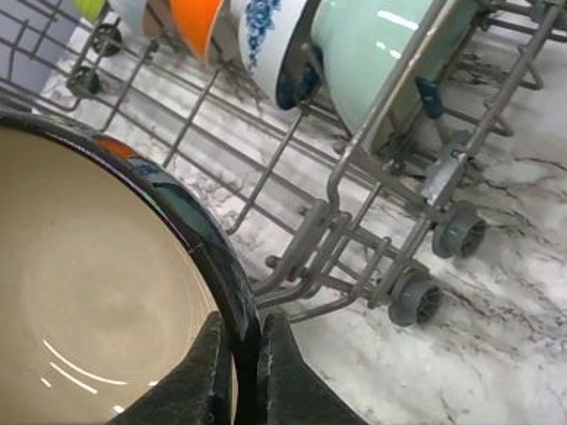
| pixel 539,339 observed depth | 308 mm |
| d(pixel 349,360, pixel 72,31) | 574 mm |
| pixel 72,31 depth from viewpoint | 730 mm |
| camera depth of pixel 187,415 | 79 mm |
